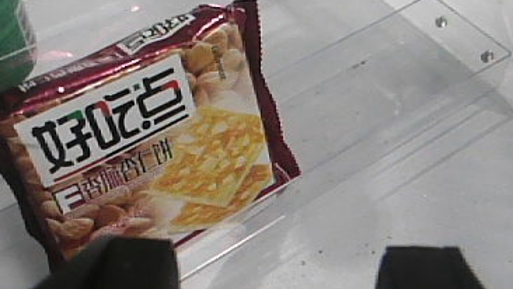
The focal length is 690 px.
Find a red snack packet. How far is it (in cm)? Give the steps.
Location: (150, 139)
Edges: (18, 200), (267, 89)
Span in the image = √((267 − 18)² + (200 − 89)²) = 273 px
Real span ≈ 13.3 cm
Depth = focal length × real span ÷ span in the image = 690 × 13.3 ÷ 273 = 33.6 cm
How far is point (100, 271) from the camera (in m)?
0.11
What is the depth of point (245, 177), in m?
0.37
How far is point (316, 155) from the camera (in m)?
0.44
